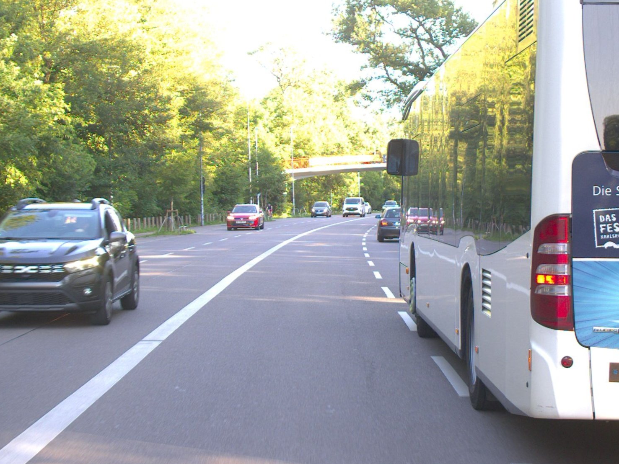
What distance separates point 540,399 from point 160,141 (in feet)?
212

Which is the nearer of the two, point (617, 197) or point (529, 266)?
point (617, 197)

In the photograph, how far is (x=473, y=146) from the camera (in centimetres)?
1138

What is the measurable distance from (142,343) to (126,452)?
7.27m

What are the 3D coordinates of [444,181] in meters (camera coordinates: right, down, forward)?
(1.32, -0.50, 14.04)

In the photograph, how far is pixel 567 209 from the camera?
6.75 m

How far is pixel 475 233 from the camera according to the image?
11097mm

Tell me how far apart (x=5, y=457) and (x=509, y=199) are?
3544mm

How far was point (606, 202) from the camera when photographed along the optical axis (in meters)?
6.58

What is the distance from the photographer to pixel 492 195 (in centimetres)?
992

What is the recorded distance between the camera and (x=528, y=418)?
8.11 m

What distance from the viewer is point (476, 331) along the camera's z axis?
35.5ft

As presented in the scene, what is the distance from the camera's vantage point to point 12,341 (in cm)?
1658

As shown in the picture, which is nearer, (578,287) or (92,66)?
(578,287)

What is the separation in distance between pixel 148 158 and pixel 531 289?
6199 centimetres

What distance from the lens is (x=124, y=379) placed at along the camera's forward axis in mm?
12865

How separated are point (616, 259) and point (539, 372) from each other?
125 cm

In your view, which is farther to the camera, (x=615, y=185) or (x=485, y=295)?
(x=485, y=295)

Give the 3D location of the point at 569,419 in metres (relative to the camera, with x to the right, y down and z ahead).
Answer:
(1.21, 0.87, 6.69)

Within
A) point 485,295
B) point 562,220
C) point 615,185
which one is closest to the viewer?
point 615,185

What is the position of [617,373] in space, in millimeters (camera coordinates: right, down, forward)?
(1406, 643, 6586)

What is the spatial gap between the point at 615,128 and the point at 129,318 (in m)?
12.7

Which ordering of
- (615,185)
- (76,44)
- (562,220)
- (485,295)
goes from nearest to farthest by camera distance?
1. (615,185)
2. (562,220)
3. (485,295)
4. (76,44)
